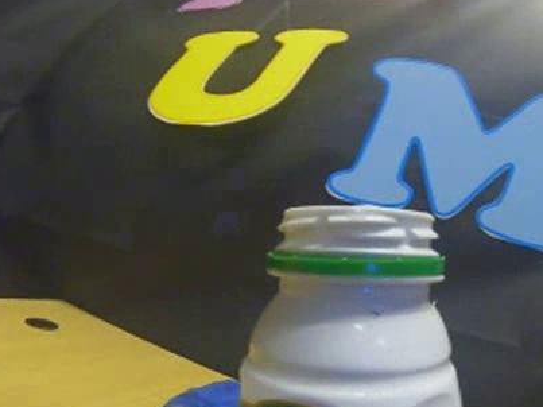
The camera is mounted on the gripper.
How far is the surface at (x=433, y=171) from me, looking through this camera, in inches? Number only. 20.5
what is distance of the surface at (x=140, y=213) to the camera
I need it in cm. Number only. 64.3
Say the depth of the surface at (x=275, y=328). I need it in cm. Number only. 8.7
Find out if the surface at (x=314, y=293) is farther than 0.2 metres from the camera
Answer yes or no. No
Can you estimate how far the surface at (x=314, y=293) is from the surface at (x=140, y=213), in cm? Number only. 60.0
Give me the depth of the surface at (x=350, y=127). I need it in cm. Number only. 57.5
